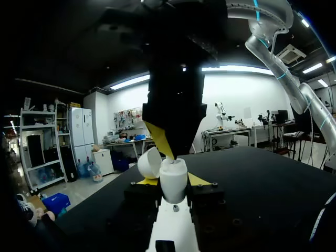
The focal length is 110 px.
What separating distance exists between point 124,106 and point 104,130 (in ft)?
3.522

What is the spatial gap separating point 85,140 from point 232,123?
4.239 metres

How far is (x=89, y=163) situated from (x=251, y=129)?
3.896 meters

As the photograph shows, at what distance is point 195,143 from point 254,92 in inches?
100.76

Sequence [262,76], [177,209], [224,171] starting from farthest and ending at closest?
[262,76] > [224,171] > [177,209]

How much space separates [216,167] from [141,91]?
3.464 meters

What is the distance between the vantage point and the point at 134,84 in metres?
3.281

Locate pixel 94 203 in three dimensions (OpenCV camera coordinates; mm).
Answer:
(-213, 188, 186)

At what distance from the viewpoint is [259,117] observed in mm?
2382

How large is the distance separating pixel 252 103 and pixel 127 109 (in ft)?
13.125

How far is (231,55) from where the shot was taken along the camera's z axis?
7.711ft

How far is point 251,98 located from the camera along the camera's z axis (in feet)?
9.009

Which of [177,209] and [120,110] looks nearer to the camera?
[177,209]

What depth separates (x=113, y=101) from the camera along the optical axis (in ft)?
11.164

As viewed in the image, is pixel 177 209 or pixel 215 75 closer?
pixel 177 209

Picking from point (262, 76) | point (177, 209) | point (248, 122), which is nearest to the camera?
point (177, 209)

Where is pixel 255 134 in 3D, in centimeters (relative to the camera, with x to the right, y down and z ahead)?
(207.6, 7.8, 234.5)

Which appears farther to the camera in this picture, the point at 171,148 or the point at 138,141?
the point at 138,141

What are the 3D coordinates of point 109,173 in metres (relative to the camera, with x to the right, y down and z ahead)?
(-1.627, 1.011, 2.262)

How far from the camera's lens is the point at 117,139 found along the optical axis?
2.891 meters

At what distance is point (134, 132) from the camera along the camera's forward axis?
3.251 metres

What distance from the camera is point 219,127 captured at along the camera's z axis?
8.736 ft

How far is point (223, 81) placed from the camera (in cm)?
289.1
